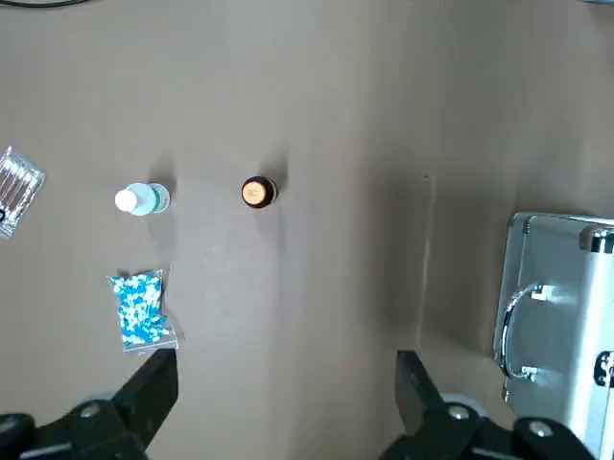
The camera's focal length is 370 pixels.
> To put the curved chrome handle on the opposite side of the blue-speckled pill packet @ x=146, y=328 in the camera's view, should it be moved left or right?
left
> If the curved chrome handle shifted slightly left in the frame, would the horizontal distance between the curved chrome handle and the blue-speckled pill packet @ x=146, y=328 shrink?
yes
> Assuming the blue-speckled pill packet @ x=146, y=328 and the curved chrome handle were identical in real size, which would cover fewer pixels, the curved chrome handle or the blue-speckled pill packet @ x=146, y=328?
the blue-speckled pill packet
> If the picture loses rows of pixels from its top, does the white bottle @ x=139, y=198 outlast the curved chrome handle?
no
